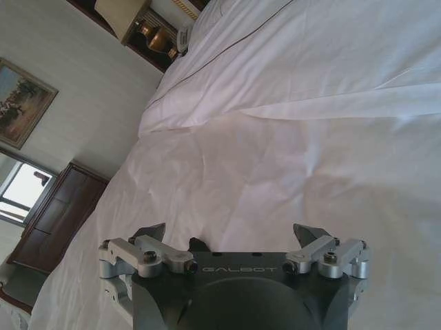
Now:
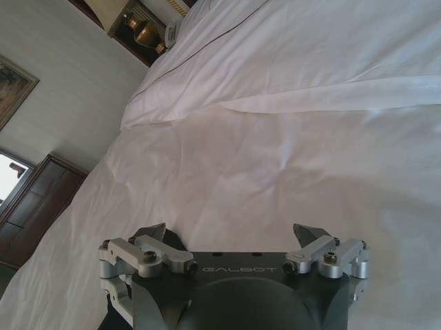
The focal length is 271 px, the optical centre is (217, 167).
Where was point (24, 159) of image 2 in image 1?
[47, 168]
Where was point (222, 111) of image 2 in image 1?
[242, 117]
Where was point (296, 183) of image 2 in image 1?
[325, 191]
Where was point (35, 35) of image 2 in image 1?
[53, 48]
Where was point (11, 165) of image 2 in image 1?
[35, 173]
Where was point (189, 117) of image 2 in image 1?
[209, 124]
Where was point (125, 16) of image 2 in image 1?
[137, 23]
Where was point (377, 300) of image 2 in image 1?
[421, 315]
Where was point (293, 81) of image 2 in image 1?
[316, 88]
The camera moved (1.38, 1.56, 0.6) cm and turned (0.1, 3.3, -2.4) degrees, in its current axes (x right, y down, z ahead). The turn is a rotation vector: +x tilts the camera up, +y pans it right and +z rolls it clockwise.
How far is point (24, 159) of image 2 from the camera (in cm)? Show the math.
In image 1: (47, 168)
Lens distortion: small
Corrected for the turn = (47, 168) rotated by (-0.1, -3.3, 2.4) degrees = (25, 161)
Parallax in y = 161 − 159 = 2 px, too small to triangulate
Depth ≈ 299.3 cm
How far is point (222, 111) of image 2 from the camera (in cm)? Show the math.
In image 1: (242, 117)
Lens distortion: small
Corrected for the turn = (242, 117) rotated by (-0.1, -3.3, 2.4) degrees = (228, 118)
Parallax in y = 118 − 111 = 7 px, too small to triangulate
Depth ≈ 56.3 cm
